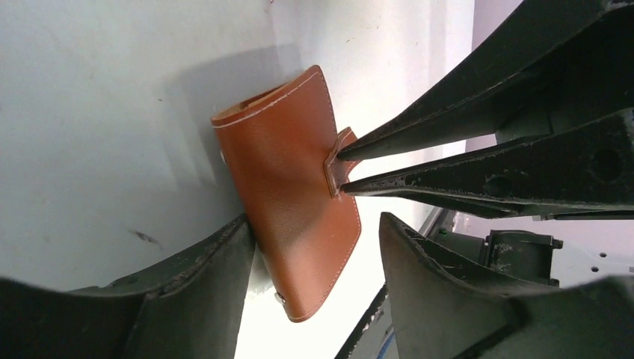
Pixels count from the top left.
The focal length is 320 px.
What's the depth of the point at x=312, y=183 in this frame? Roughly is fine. Depth: 15 centimeters.
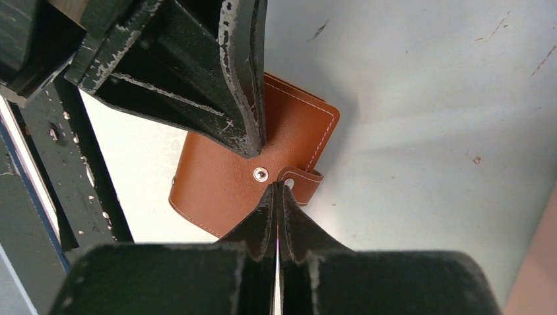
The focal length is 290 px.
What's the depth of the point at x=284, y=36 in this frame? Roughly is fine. Depth: 16 centimeters.
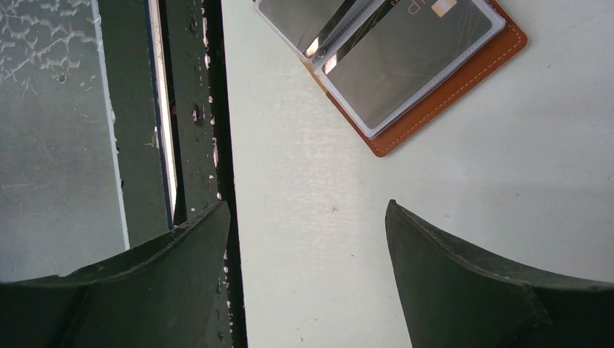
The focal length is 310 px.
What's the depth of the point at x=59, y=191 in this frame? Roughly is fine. Depth: 35 centimeters.
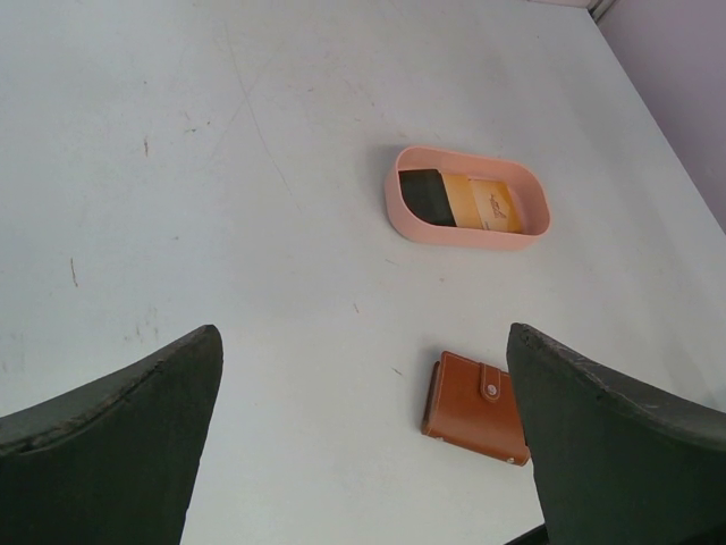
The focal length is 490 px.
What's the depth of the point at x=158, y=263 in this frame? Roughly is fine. Depth: 42 centimeters.
